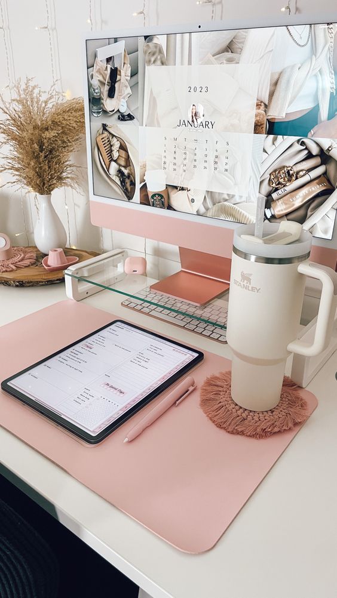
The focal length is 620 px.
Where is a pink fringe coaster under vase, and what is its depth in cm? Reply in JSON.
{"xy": [248, 418], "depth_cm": 88.0}
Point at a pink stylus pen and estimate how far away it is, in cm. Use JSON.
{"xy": [162, 407], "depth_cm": 90.2}
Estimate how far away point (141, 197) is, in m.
1.138
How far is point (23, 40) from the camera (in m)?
1.485
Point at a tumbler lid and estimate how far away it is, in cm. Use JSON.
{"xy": [271, 249], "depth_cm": 78.6}
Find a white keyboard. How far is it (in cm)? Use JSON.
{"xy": [187, 308], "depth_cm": 110.6}
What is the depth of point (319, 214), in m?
0.945
